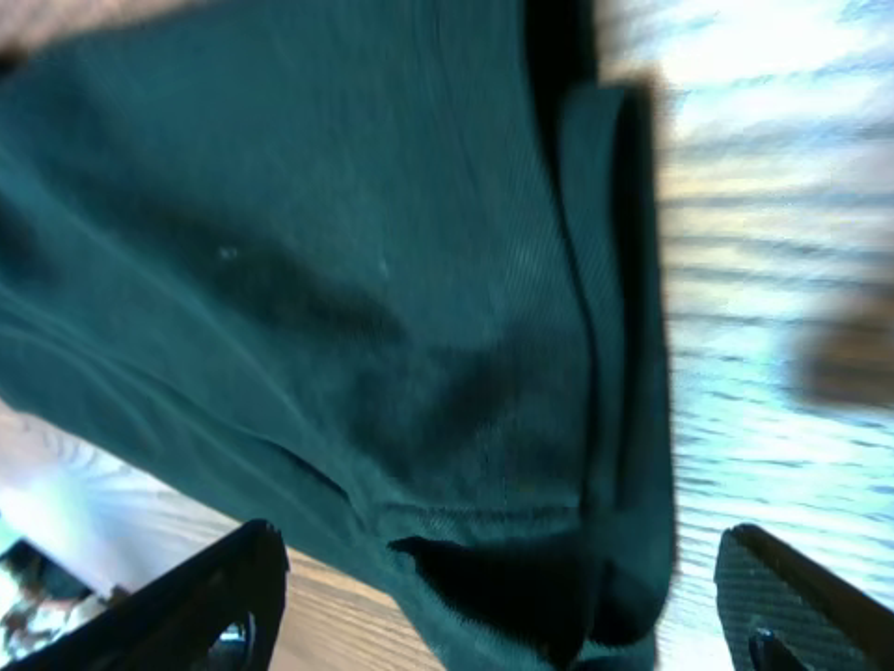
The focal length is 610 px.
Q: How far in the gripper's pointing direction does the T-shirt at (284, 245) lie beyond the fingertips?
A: 0.069 meters
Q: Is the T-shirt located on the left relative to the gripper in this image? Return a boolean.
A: true
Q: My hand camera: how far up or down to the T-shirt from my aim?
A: up: 0.030 meters
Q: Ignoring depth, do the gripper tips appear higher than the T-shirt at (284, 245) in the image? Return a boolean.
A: false
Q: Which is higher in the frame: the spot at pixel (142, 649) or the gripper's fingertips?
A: the gripper's fingertips
